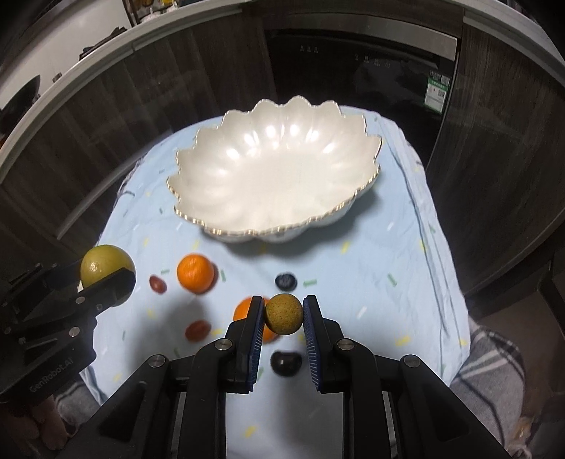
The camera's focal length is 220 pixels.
If you measured from the camera, would the point at x=422, y=327 or the point at x=255, y=360 be closer? The point at x=255, y=360.
Q: distance between the point at x=281, y=354 and the point at x=422, y=327? Round it. Approximately 14 centimetres.
depth check: the point at x=259, y=290 vs the point at x=386, y=367, which is farther The point at x=259, y=290.
how far away is the point at x=357, y=303 from the camera in this shot
Round it. Approximately 21 centimetres.
Guess how far the point at x=281, y=354 is from the lens. Round it. Approximately 18 centimetres.
